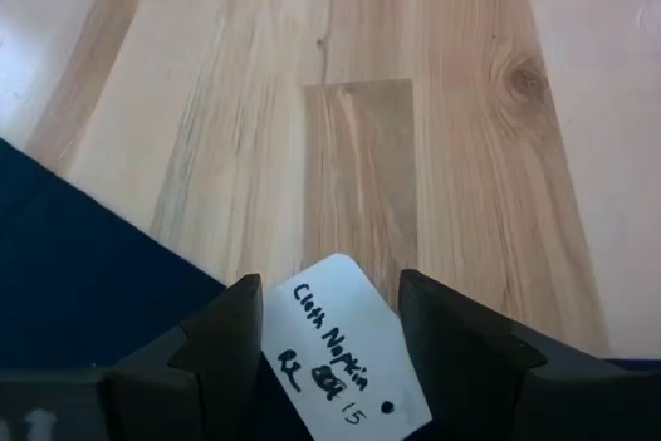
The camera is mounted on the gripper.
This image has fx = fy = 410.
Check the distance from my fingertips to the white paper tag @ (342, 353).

0.017 m

